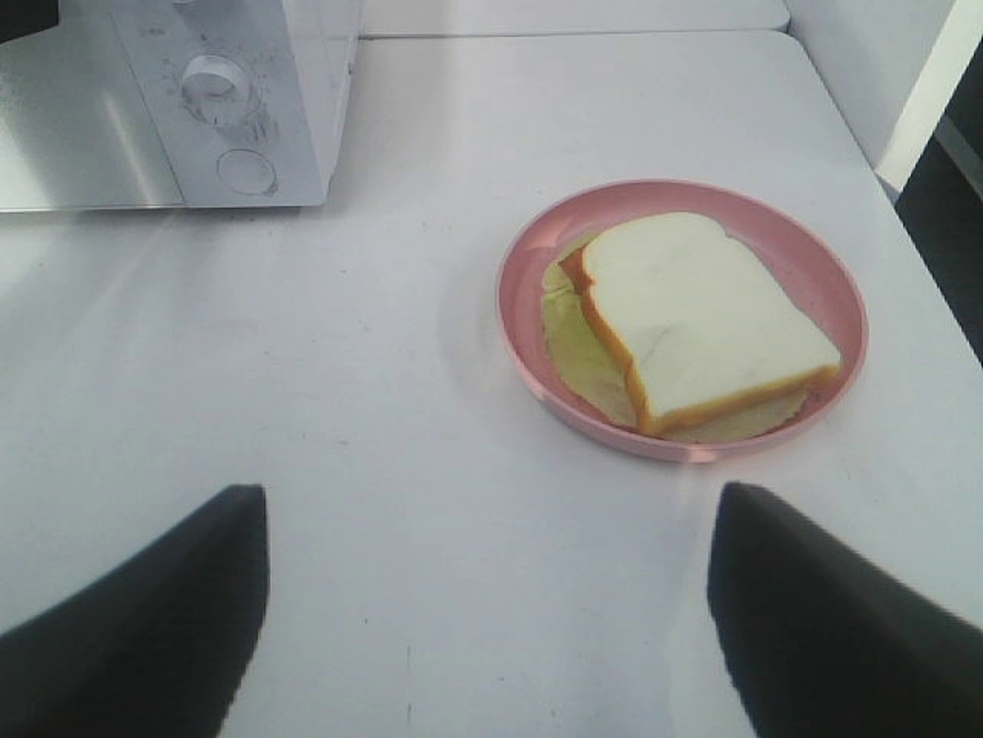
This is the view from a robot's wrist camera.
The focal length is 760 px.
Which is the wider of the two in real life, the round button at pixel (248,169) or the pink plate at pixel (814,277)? The pink plate.
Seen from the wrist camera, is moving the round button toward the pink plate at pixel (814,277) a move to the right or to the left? Right.
